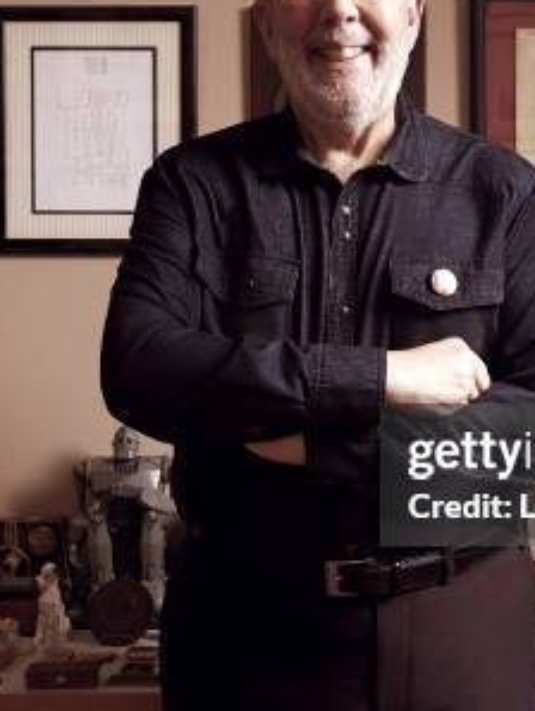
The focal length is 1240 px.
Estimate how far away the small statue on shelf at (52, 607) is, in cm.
200.2
